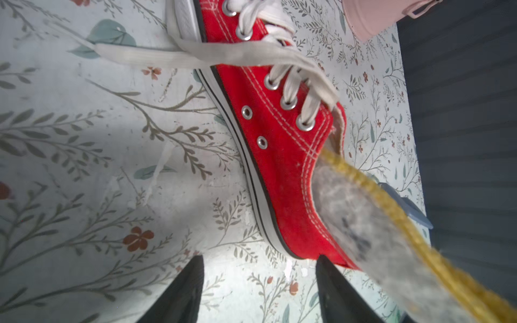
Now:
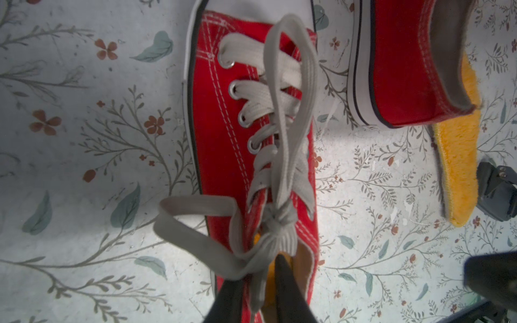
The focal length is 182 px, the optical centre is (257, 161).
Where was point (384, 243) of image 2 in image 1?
[283, 312]
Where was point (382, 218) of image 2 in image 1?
[274, 280]
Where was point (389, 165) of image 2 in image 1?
hidden
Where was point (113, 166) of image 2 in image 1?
out of view
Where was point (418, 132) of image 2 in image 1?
hidden
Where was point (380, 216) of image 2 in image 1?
[270, 280]
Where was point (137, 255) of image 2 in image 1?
out of view
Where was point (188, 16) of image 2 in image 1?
out of view
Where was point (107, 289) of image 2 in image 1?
out of view
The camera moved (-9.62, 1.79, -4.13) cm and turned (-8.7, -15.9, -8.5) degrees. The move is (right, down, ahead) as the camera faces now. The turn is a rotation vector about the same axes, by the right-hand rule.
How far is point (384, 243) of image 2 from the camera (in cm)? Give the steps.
Same point in image 1: (283, 312)
Lens distortion: small, but non-square pixels can throw off triangulation
Estimated depth ≈ 21.4 cm
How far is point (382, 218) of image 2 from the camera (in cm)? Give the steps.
Same point in image 1: (274, 280)
Lens distortion: small, but non-square pixels can throw off triangulation
Estimated depth ≈ 20.8 cm
